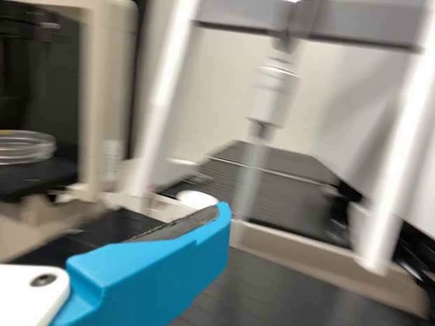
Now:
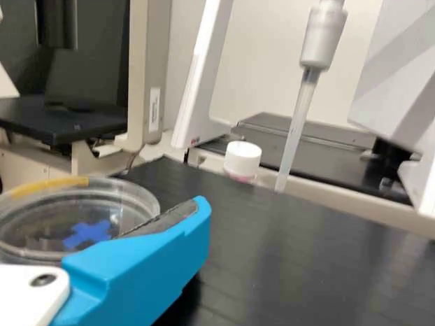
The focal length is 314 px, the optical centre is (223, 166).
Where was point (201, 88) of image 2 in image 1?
[159, 136]
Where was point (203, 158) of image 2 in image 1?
[163, 204]
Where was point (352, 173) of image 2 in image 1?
[307, 215]
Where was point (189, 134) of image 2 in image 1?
[147, 182]
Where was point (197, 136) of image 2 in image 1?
[157, 182]
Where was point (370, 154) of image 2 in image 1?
[329, 192]
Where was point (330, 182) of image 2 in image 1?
[285, 229]
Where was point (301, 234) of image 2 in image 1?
[245, 300]
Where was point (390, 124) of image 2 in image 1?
[344, 167]
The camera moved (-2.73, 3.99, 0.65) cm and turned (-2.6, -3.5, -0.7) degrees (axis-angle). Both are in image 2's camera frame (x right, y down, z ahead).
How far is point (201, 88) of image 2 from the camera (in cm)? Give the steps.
Same point in image 1: (159, 136)
Lens distortion: small
Without the rotation = (159, 136) rotated by (2.6, 3.5, 0.7) degrees = (179, 121)
Parallax in y = 121 − 88 = 33 px
Pixels from centre = 121 − 166 = -45 px
Depth = (focal length × move down − pixels from centre × move ahead) / parallax = (314 × 3.99 − (-45) × 0.65) / 33 = (1252.86 − (-29.25)) / 33 = 1282.11 / 33 = 38.9 cm
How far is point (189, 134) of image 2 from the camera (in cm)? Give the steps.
Same point in image 1: (147, 182)
Lens distortion: small
Without the rotation = (147, 182) rotated by (2.6, 3.5, 0.7) degrees = (167, 167)
Parallax in y = 167 − 134 = 33 px
Pixels from centre = 167 − 166 = 1 px
Depth = (focal length × move down − pixels from centre × move ahead) / parallax = (314 × 3.99 − 1 × 0.65) / 33 = (1252.86 − 0.65) / 33 = 1252.21 / 33 = 37.9 cm
